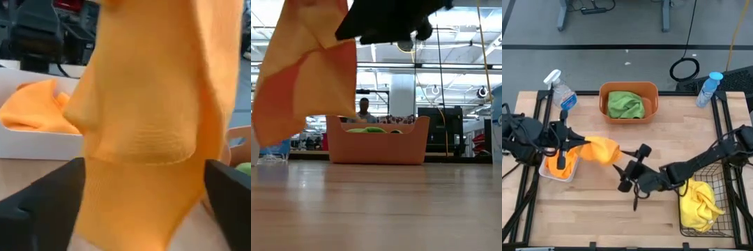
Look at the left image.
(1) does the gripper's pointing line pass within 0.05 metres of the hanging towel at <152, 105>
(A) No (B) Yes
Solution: (B) Yes
